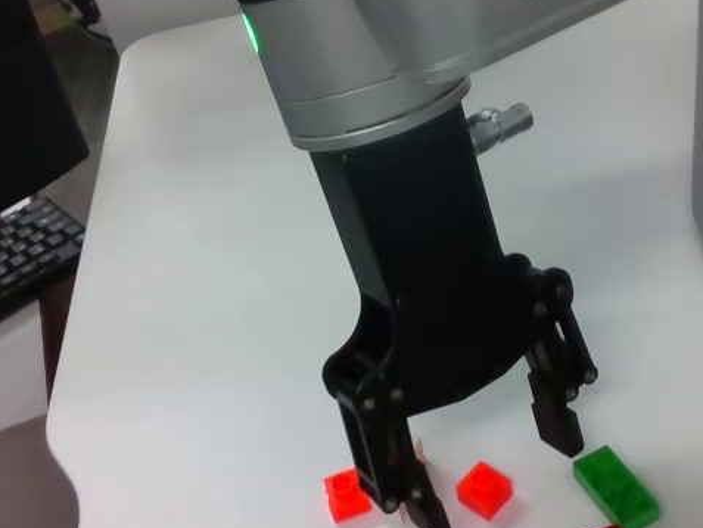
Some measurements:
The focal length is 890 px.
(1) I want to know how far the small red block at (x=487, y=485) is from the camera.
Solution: The range from the camera to the small red block at (x=487, y=485) is 33.7 centimetres.
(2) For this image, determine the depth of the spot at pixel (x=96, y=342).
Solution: The z-distance from the camera to the spot at pixel (x=96, y=342) is 45.5 centimetres.
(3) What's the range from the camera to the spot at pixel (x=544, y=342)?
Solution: The camera is separated from the spot at pixel (x=544, y=342) by 29.2 centimetres.
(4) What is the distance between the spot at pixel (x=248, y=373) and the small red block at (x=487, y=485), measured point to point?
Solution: The distance of the spot at pixel (x=248, y=373) from the small red block at (x=487, y=485) is about 13.1 centimetres.
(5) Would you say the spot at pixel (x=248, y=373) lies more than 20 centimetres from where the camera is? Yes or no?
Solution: Yes.
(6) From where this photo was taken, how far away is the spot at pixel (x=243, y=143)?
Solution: The distance from the camera to the spot at pixel (x=243, y=143) is 56.5 centimetres.
